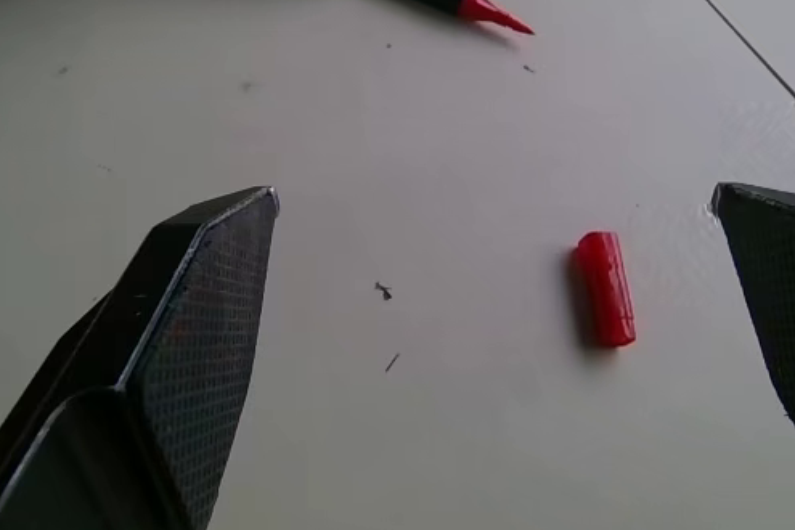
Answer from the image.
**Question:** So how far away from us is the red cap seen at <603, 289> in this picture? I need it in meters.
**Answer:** Close to 0.176m.

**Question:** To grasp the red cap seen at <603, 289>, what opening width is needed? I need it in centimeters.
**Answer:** roughly 1.2cm

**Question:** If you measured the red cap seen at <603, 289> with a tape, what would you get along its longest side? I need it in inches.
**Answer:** Maybe 1.3in.

